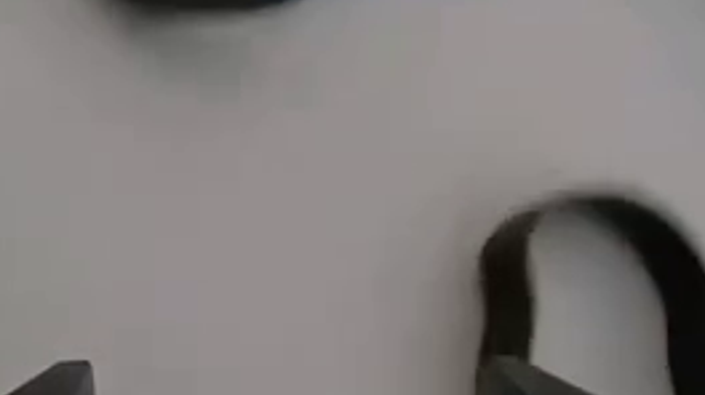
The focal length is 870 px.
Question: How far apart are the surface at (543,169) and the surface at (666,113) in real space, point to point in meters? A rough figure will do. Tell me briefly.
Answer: roughly 0.05 m

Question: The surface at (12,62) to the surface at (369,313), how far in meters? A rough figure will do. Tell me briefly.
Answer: About 0.09 m, straight-line.

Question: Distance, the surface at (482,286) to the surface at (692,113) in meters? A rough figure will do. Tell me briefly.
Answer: roughly 0.10 m

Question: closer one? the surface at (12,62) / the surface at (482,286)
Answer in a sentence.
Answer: The surface at (12,62) is closer.

